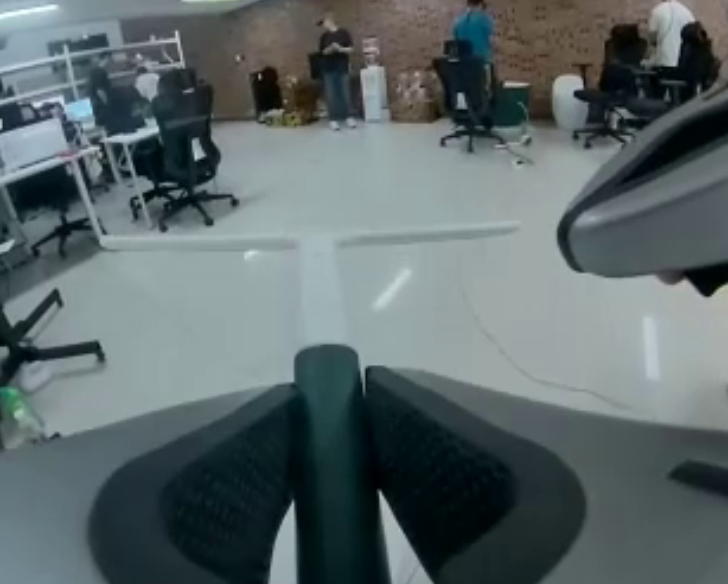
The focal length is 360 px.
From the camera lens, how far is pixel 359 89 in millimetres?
5041

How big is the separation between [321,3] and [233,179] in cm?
391.1

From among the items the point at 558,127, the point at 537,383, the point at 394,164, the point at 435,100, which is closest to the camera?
the point at 537,383

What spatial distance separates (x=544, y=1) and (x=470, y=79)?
2276mm

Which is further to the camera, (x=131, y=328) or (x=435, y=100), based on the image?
(x=435, y=100)

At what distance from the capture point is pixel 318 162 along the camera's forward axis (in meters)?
3.377

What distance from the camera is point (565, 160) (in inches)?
106.91

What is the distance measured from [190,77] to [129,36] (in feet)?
13.361

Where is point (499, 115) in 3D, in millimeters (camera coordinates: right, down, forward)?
(1627, -1970, 3709)

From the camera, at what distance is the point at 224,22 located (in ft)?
16.589

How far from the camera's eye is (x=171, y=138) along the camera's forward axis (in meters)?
1.964

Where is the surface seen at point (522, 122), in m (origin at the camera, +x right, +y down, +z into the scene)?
(1.909, -1.878, 3.704)

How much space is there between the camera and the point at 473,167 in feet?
9.110

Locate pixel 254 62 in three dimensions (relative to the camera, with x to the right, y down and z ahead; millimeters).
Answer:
(-1985, -4171, 5454)

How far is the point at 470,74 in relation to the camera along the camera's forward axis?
8.818 feet

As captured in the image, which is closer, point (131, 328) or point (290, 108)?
point (131, 328)

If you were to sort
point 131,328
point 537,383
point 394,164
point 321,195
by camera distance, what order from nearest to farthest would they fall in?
point 537,383
point 131,328
point 321,195
point 394,164

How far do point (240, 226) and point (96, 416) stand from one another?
150.4cm

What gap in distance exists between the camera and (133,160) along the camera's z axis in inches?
82.75

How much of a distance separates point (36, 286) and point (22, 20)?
4.598 meters

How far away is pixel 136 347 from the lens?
134.3 cm

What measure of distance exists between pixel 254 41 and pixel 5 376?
6560 millimetres

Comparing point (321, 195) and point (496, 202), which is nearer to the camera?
point (496, 202)
